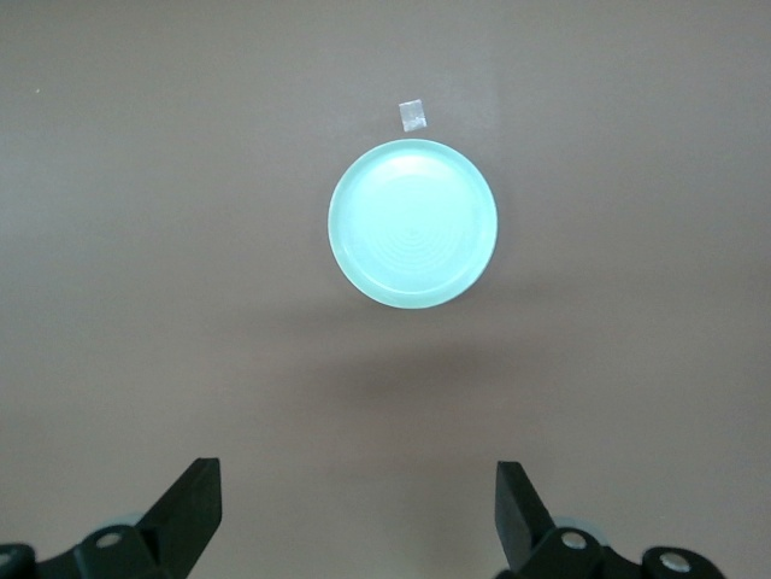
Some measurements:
### Ignore everything else; how wide is the plate @ [413, 216] in cm?
18.9

### Please report the distance between the lens and the plate @ [413, 216]. In cm, please.
52.4

